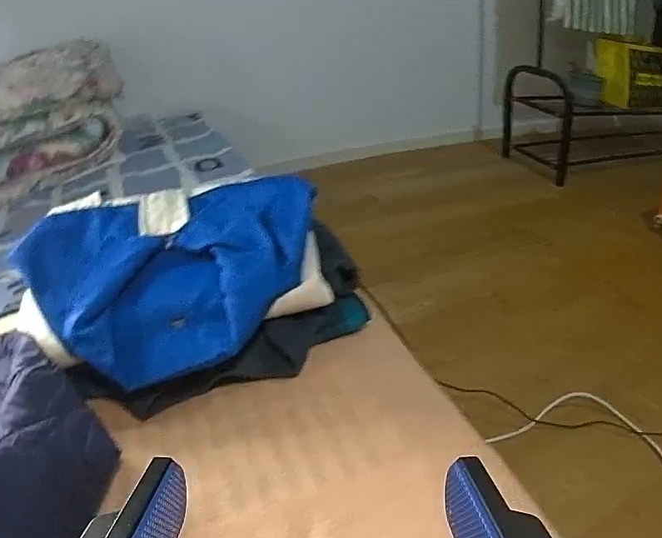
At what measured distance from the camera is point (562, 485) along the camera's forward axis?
0.667m

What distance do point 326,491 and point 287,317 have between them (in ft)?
0.533

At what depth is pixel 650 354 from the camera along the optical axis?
90.0cm

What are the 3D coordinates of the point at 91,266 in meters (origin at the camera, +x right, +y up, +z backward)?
(-0.235, 0.008, -0.468)

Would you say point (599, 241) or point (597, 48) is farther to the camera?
point (597, 48)

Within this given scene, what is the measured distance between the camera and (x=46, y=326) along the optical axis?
42.0 centimetres

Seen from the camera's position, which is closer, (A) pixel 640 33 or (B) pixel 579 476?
(B) pixel 579 476

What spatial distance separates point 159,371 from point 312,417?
0.134 meters

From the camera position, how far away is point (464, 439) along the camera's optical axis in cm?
39.2

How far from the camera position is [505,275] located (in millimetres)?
1185

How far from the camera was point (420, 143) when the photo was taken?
2.040 metres

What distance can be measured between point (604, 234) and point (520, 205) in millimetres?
282

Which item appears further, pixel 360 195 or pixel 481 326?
pixel 360 195

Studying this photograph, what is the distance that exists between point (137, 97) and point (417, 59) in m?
1.045

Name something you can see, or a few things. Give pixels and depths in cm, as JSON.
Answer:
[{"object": "bright blue garment", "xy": [169, 280], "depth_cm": 45.0}]

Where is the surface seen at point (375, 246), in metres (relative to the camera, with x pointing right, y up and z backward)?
(0.117, 0.060, -1.337)

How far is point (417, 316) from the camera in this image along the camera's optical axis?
1069 millimetres

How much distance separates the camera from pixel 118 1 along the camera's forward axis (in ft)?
4.497
